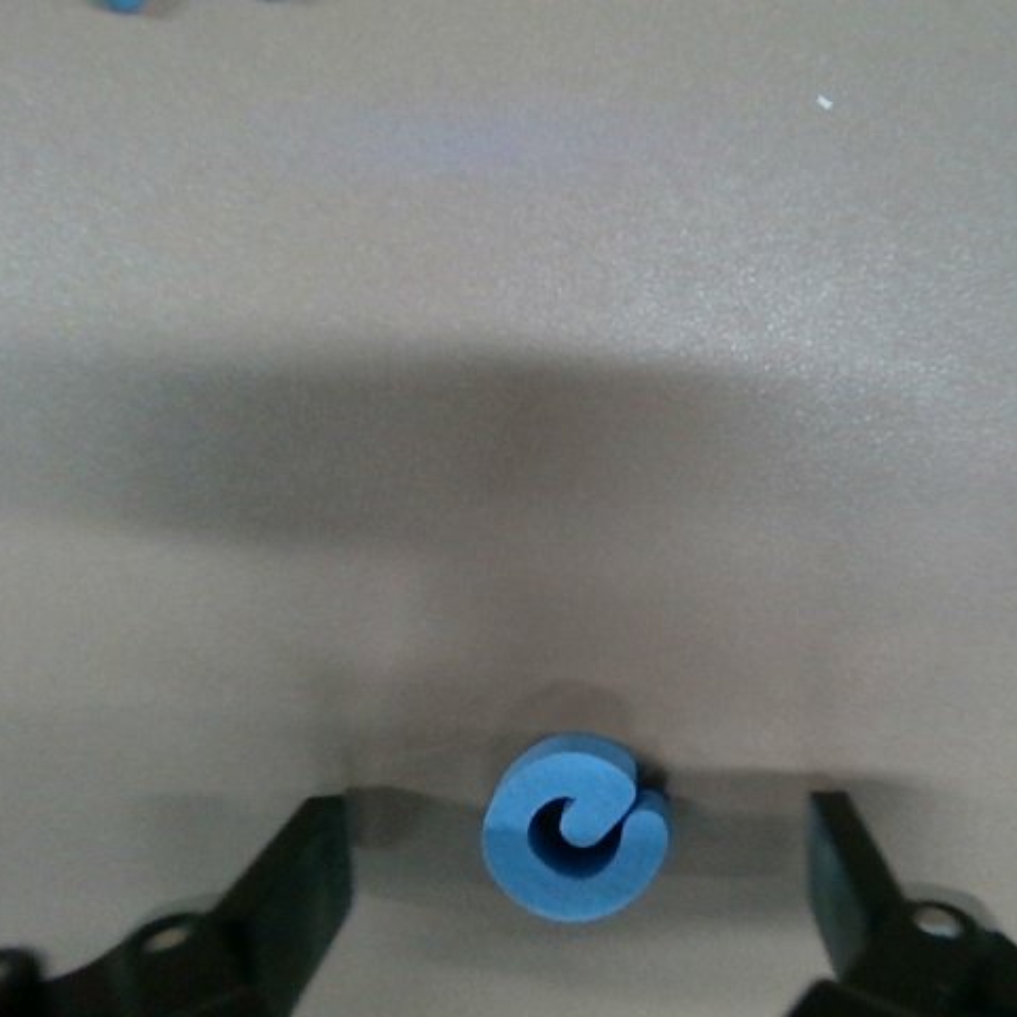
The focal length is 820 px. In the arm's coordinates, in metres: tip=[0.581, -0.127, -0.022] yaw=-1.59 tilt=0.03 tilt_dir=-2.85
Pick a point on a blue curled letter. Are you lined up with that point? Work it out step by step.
Blue curled letter: pixel (568, 827)
Going straight down, the gripper lands at: (580, 810)
Error right in the picture: about -0.001 m
Error up in the picture: about 0.008 m (measured in the arm's xy plane; from this camera angle, the point appears below the landing spot)
Picture right, in the arm's axes = (cos(yaw), sin(yaw)) = (cos(-1.59), sin(-1.59)) = (-0.019, -1.000)
Picture up, in the arm's axes = (-sin(yaw), cos(yaw)) = (1.000, -0.019)
Move = error right * picture right + error up * picture up = -0.001 * (-0.019, -1.000) + 0.008 * (1.000, -0.019) = (0.008, 0.001) m
Goal = tip + move = (0.581, -0.127) + (0.008, 0.001) = (0.589, -0.126) m
Distance to move = sqrt(0.008^2 + 0.001^2) = 0.008 m
Lined up (within 0.02 m)? 0.008 < 0.02, so yes
